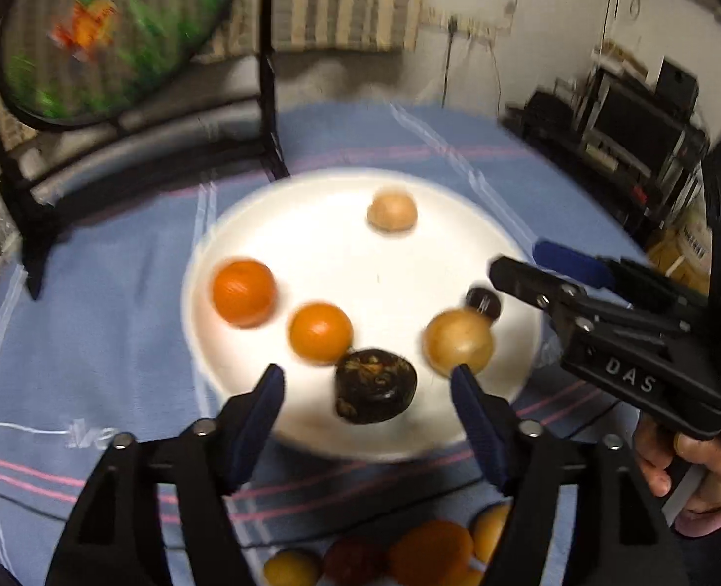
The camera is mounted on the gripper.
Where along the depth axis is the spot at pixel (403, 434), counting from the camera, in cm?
15.1
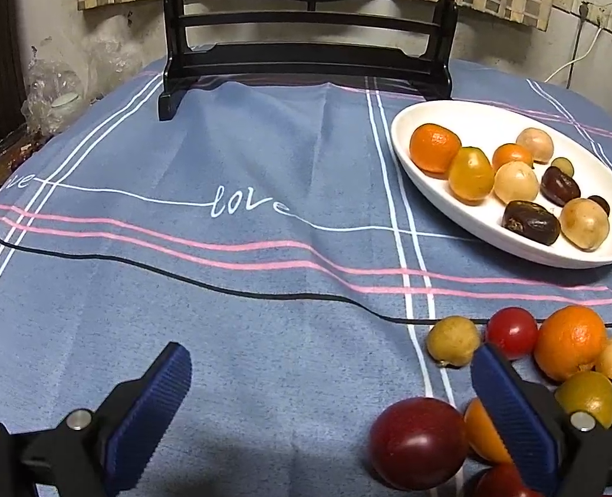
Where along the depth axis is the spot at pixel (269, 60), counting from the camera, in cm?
41.5
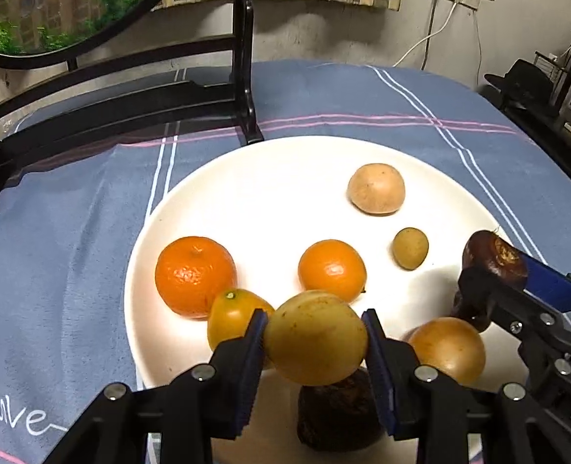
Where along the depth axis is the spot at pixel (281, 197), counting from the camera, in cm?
23.2
